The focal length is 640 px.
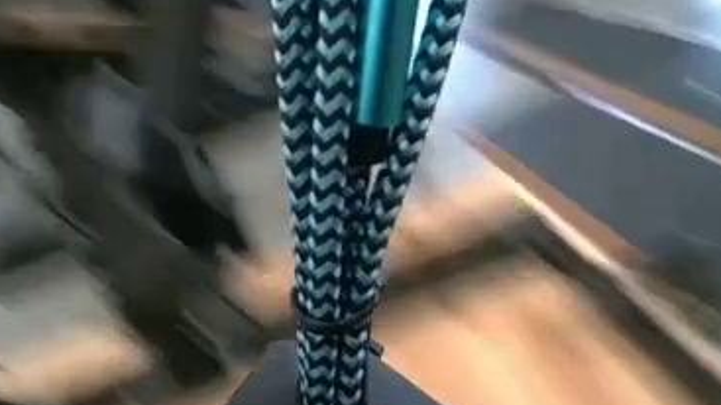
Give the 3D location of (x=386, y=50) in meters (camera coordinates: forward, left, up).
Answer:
(0.069, -0.002, 0.016)

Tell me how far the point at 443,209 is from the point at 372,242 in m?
0.661

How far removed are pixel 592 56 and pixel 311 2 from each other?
309.6cm

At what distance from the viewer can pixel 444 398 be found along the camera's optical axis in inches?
20.31

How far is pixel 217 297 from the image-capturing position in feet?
1.991

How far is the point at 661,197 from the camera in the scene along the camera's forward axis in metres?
1.974

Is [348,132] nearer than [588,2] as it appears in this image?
Yes

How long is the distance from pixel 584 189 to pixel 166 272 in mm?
1772

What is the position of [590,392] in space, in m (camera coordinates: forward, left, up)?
(0.486, -0.165, -0.139)

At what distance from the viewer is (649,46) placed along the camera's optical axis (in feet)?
9.382

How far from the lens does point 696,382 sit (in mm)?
463

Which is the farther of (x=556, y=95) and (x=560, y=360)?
(x=556, y=95)

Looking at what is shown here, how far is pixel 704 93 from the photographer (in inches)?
95.10

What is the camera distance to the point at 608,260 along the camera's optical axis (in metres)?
0.575

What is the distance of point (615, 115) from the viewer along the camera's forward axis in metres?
2.459

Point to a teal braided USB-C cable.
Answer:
(327,195)

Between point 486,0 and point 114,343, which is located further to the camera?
point 486,0

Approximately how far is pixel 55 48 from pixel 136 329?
43.1cm
